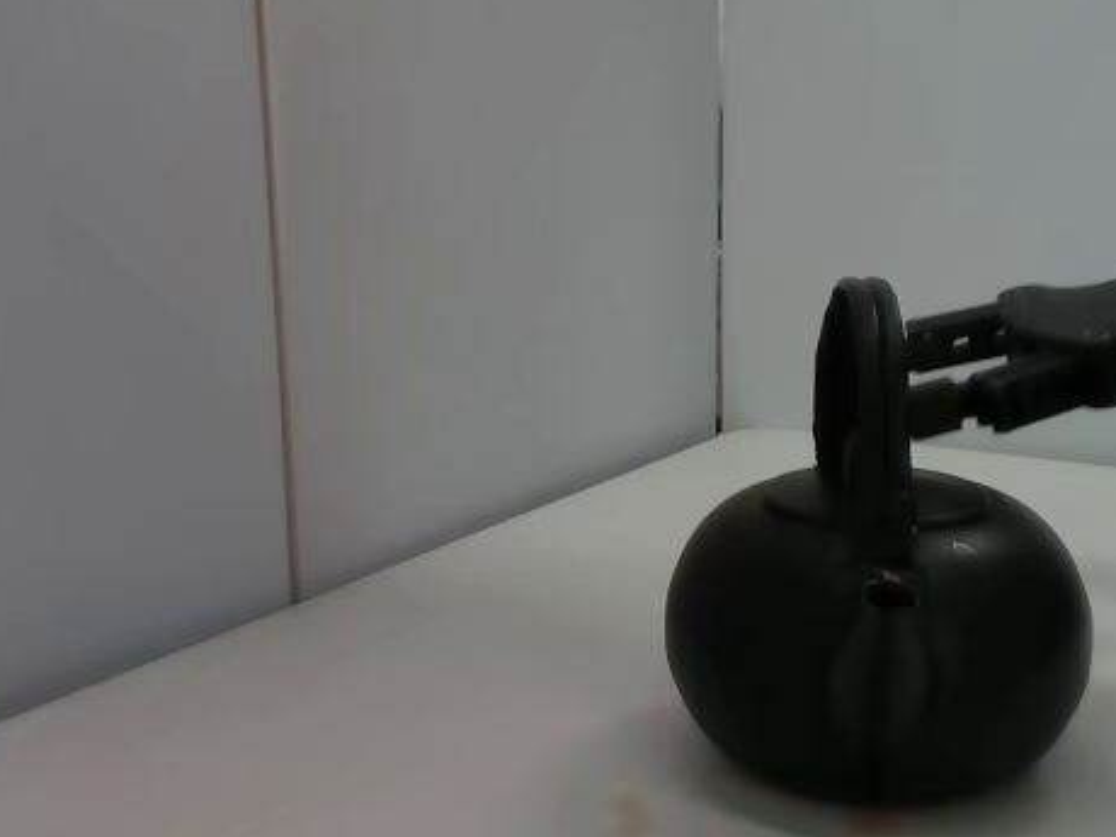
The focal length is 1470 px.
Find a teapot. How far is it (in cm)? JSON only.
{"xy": [879, 624], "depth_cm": 40.8}
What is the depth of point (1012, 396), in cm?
47.5
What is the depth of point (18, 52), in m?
0.499
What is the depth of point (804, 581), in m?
0.425
